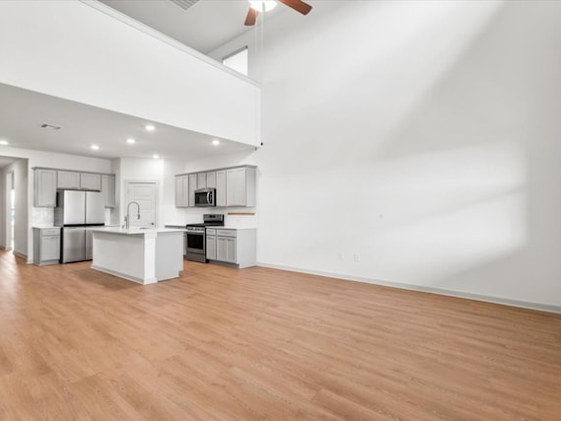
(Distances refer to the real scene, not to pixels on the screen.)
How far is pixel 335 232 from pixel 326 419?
4008 mm

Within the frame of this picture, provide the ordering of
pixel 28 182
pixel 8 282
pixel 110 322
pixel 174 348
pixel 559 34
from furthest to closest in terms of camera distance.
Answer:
1. pixel 28 182
2. pixel 8 282
3. pixel 559 34
4. pixel 110 322
5. pixel 174 348

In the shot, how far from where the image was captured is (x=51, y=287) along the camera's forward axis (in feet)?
15.4

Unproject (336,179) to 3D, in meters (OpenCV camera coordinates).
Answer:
(1.01, -0.56, 5.65)

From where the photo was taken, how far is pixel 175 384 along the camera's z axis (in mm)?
2118

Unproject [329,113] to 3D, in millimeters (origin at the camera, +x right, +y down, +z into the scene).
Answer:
(908, -1795, 5765)

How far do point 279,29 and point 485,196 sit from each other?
204 inches

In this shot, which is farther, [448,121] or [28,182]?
[28,182]

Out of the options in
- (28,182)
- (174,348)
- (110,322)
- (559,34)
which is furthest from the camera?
(28,182)

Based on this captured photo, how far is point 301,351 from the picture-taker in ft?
8.76

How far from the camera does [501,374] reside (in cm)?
236

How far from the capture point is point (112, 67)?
4124 mm

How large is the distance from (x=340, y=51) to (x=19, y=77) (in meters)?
4.86

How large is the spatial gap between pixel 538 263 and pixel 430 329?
1.84 m

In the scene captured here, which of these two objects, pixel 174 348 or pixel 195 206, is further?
pixel 195 206

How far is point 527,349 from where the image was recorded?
279cm

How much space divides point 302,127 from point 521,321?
4.48 meters

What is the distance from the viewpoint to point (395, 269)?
4.98m

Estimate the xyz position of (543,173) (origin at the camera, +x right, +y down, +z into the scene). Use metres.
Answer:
(3.18, -0.45, 3.88)

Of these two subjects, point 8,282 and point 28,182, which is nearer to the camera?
point 8,282

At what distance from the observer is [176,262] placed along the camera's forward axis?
5450 mm

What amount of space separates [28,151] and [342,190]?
23.7ft

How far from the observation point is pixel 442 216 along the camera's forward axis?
14.9 ft
